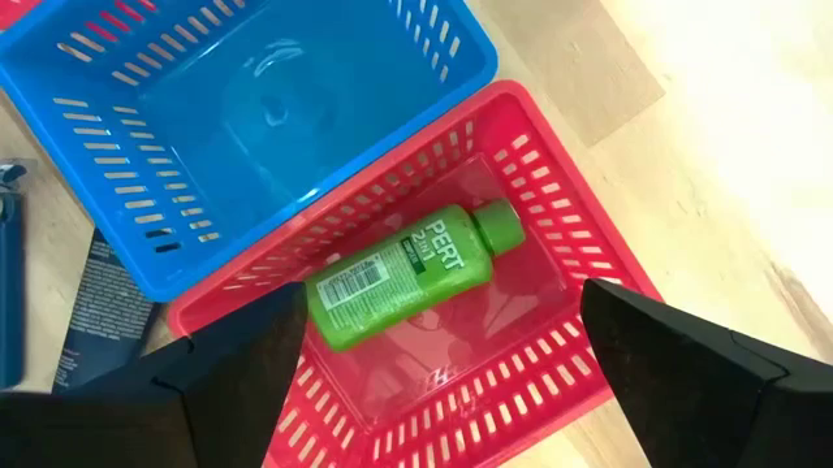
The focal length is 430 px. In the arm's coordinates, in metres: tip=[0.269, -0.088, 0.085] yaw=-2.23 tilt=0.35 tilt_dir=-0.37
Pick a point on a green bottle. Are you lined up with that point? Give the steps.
Green bottle: at (410, 273)
Where the gripper would land: (456, 272)
Offset right in the picture ~ -0.019 m
Offset up in the picture ~ 0.000 m
Picture right, in the arm's axes = (cos(yaw), sin(yaw)) = (cos(-2.23), sin(-2.23)) = (-0.612, -0.790)
Picture up, in the arm's axes = (-sin(yaw), cos(yaw)) = (0.790, -0.612)
Move = offset right * picture right + offset up * picture up = -0.019 * (-0.612, -0.790) + 0.000 * (0.790, -0.612) = (0.012, 0.015) m
New position = tip + move = (0.269, -0.088) + (0.012, 0.015) = (0.281, -0.073) m
Length of the move = sqrt(0.012**2 + 0.015**2) = 0.019 m
Lined up (within 0.02 m)? 0.019 < 0.02, so yes
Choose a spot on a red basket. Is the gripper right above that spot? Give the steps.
Red basket: at (573, 254)
Where the gripper would land: (456, 272)
Offset right in the picture ~ 0.049 m
Offset up in the picture ~ 0.007 m
Picture right, in the arm's axes = (cos(yaw), sin(yaw)) = (cos(-2.23), sin(-2.23)) = (-0.612, -0.790)
Picture up, in the arm's axes = (-sin(yaw), cos(yaw)) = (0.790, -0.612)
Move = offset right * picture right + offset up * picture up = 0.049 * (-0.612, -0.790) + 0.007 * (0.790, -0.612) = (-0.024, -0.043) m
New position = tip + move = (0.269, -0.088) + (-0.024, -0.043) = (0.245, -0.131) m
Length of the move = sqrt((-0.024)**2 + (-0.043)**2) = 0.049 m
Lined up (within 0.02 m)? 0.049 >= 0.02, so no
